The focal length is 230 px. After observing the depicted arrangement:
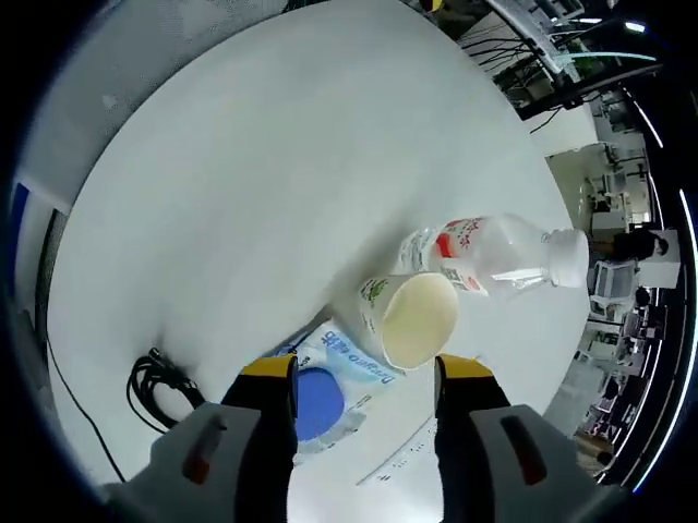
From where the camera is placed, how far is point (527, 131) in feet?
1.156

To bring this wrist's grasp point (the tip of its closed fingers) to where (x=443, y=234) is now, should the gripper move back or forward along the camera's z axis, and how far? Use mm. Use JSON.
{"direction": "forward", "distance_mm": 46}

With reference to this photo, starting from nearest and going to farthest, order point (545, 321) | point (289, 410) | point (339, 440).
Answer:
point (289, 410), point (339, 440), point (545, 321)

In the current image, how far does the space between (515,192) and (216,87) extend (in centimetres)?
45.7

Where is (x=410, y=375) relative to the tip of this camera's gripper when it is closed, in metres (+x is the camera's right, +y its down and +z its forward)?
(0.048, 0.092, 0.119)

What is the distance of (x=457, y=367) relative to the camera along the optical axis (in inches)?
3.46

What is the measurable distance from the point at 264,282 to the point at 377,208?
0.435ft

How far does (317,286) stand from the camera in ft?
0.693

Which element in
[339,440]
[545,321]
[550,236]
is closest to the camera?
[550,236]

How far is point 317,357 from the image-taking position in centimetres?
20.1

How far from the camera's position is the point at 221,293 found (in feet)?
0.592

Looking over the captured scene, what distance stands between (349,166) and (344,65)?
5.84 inches

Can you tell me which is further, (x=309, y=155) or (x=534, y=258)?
(x=309, y=155)

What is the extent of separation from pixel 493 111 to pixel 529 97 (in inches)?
84.73

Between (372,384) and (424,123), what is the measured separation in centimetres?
31.5

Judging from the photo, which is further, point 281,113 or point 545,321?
point 545,321

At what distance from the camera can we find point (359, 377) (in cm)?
21.2

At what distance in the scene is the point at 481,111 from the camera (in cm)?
29.6

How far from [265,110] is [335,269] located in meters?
0.183

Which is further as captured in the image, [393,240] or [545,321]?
[545,321]

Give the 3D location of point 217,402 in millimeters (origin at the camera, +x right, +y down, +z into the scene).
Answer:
(-155, 160, 171)

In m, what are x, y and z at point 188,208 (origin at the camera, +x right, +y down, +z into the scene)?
(-0.164, -0.043, 0.168)

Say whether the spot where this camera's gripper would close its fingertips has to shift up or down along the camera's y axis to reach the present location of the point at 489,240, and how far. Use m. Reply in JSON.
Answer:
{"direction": "up", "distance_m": 0.064}

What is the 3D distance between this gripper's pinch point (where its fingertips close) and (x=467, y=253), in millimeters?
82

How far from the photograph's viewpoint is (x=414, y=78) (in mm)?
251

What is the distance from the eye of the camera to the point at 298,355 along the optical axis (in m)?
0.192

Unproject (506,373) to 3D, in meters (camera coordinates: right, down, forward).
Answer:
(0.267, 0.220, 0.320)
